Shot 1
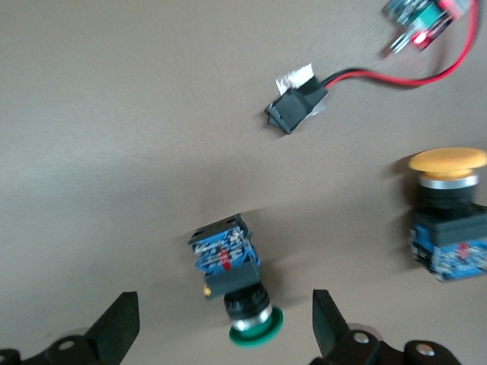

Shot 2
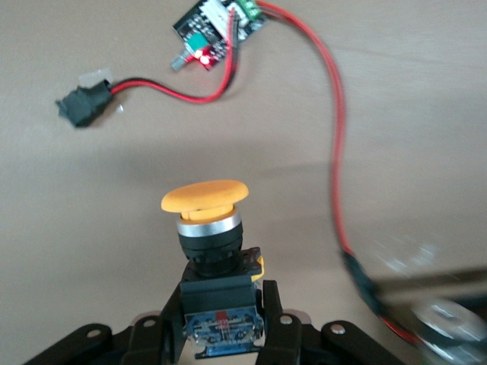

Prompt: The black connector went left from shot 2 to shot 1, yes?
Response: no

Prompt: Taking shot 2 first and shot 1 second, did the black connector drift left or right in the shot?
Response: right

